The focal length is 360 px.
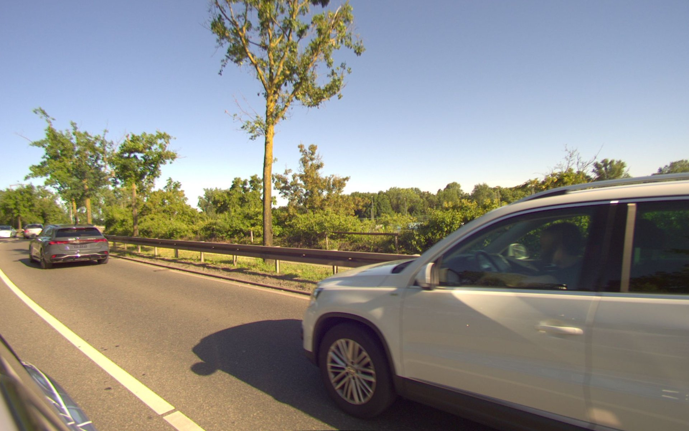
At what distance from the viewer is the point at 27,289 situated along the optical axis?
7.95m

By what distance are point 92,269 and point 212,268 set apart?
4527mm

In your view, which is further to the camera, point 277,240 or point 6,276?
point 277,240

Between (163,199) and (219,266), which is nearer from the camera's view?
(219,266)

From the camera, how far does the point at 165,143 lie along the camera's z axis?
18612mm

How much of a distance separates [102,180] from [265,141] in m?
23.0

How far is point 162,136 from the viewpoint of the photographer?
18776 millimetres

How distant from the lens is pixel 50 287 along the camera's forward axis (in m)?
8.14

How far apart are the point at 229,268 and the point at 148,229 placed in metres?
19.2

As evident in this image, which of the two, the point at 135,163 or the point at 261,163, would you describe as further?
the point at 135,163

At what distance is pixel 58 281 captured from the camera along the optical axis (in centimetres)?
915

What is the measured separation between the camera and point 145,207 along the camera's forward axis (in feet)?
112

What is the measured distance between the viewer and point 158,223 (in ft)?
87.8

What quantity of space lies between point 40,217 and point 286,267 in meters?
95.0

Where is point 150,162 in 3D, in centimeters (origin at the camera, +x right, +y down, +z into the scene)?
(-945, -252, 1788)

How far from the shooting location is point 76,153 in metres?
25.3

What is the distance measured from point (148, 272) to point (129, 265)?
86.8 inches

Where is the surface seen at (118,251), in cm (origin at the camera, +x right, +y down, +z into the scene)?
(-696, 115, 1130)

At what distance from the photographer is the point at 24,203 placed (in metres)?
59.2

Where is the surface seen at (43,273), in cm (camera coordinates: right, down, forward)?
(-877, 172, 1064)

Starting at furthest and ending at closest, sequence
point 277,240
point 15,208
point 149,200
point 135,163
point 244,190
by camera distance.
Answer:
point 15,208 → point 149,200 → point 244,190 → point 135,163 → point 277,240

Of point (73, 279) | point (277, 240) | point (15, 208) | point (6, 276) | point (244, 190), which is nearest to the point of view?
point (73, 279)

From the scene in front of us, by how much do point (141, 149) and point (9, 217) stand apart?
6296 centimetres
